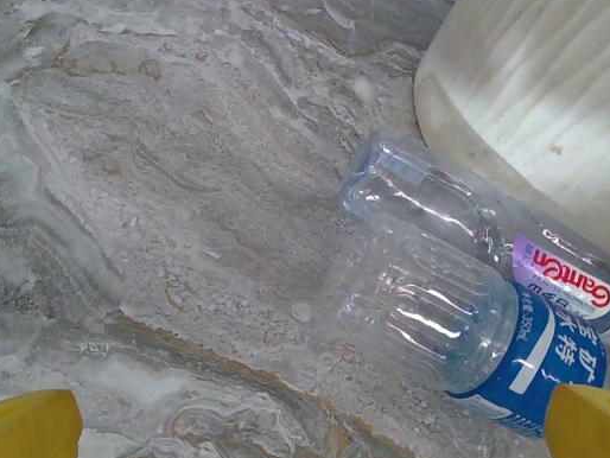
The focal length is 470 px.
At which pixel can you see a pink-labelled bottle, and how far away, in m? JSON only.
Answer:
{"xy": [488, 233], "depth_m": 0.234}

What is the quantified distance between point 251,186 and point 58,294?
110 mm

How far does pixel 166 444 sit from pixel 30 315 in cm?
7.9

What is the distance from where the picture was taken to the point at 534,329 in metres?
0.195

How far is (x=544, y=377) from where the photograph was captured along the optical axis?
0.191 metres

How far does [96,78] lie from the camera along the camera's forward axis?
25.9 centimetres

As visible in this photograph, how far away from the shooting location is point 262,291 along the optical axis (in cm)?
23.2

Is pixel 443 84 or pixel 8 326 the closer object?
pixel 8 326

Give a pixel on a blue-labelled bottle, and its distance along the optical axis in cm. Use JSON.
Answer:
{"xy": [476, 334], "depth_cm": 19.2}

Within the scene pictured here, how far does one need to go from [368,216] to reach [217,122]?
0.106m

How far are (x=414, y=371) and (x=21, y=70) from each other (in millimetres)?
252

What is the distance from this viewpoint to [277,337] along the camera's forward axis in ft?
0.731

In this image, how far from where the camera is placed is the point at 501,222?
0.235 metres

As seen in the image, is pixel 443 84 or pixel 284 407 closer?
pixel 284 407

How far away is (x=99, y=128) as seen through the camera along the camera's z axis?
0.803 ft

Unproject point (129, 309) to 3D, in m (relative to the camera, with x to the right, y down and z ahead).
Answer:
(-0.079, 0.036, 0.207)

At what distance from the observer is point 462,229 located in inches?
9.14

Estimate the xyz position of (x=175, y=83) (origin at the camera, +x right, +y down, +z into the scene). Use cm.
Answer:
(-7.7, -8.5, 27.5)

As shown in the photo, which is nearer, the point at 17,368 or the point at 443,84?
the point at 17,368
